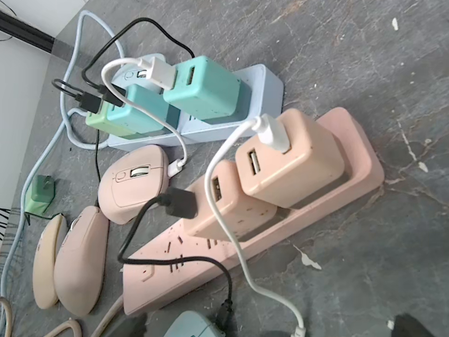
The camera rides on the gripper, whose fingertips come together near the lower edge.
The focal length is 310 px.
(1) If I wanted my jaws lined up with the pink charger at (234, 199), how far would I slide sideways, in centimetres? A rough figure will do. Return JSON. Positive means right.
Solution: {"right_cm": -2}
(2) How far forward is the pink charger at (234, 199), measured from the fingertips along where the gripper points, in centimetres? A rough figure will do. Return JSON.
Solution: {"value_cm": 6}
